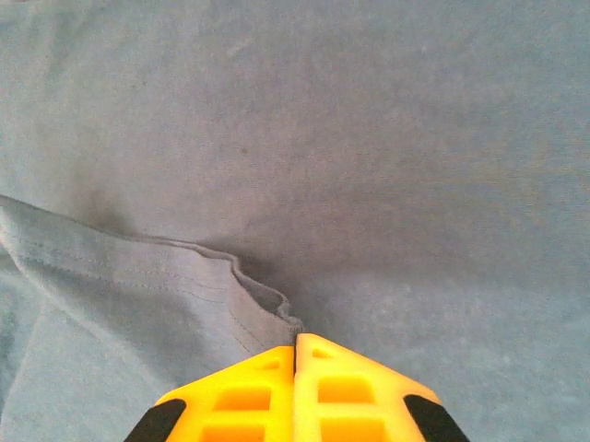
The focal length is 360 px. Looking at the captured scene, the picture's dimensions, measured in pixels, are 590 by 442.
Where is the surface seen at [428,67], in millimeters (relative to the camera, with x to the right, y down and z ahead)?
(46, -52, 121)

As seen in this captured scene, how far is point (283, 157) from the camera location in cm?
14.2

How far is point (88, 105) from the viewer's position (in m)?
0.173

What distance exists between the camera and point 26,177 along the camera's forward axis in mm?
193

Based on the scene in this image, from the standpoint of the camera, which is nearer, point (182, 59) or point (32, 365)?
point (182, 59)

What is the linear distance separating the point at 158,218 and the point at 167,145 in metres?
0.033

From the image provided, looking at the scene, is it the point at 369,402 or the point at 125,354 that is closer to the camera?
the point at 369,402

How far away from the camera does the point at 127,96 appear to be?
0.165 m

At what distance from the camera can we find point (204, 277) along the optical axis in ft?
0.508

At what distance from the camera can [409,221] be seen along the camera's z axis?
0.420ft

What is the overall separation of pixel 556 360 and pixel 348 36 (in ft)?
0.427

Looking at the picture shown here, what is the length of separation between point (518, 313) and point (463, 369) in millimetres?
27

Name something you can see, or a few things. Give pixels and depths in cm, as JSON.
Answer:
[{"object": "stitched hem", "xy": [184, 285], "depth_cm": 15.8}]

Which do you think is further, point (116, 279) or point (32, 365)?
point (32, 365)

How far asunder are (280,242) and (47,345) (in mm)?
156

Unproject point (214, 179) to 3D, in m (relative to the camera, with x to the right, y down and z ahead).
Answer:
(-0.032, -0.018, 0.153)

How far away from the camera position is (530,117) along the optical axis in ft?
0.369

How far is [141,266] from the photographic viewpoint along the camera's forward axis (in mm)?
160
